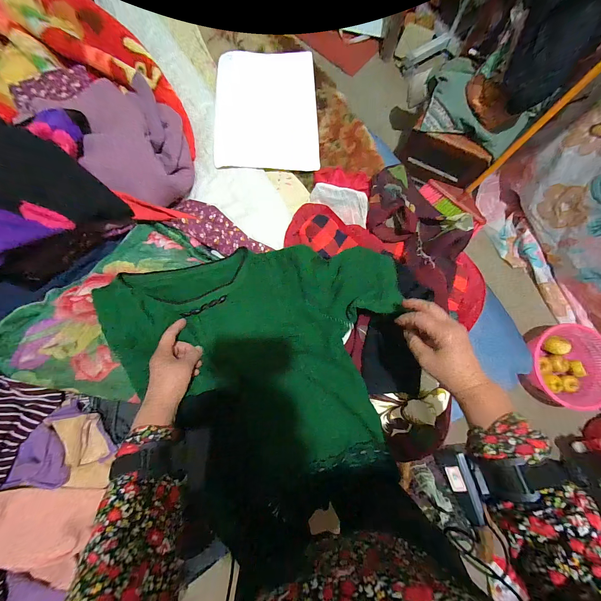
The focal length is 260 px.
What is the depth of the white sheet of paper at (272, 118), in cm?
56.5
